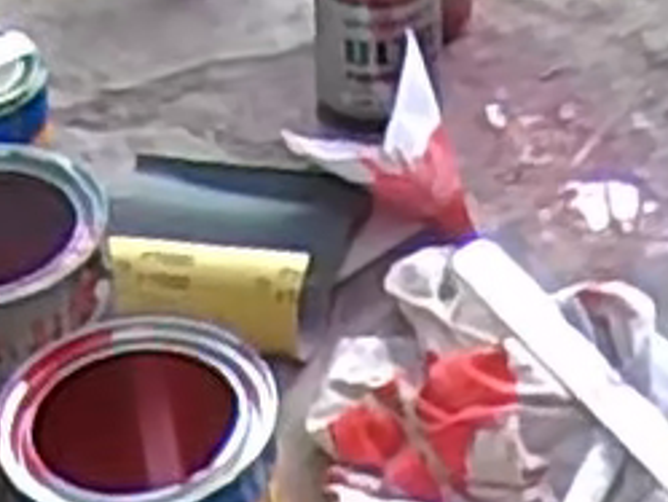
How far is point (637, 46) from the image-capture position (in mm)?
1026

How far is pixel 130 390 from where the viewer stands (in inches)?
27.15

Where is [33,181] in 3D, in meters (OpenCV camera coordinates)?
(-0.129, -0.030, 0.764)

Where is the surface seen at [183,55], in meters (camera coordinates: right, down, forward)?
(-0.086, -0.114, 1.017)

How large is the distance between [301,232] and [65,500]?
0.999ft

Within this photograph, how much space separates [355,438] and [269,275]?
9.4 centimetres

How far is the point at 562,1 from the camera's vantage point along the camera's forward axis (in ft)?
3.480

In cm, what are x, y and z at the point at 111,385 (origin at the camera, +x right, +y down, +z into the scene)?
(-8.7, 5.3, 68.8)

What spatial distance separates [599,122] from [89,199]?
1.154 ft

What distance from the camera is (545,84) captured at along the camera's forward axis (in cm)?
100.5

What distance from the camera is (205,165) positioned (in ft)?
3.075

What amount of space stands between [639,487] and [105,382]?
9.19 inches

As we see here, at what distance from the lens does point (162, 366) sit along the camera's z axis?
0.688m

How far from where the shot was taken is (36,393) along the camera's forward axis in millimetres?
678

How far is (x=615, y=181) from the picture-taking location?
0.940 metres

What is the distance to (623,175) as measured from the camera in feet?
3.097
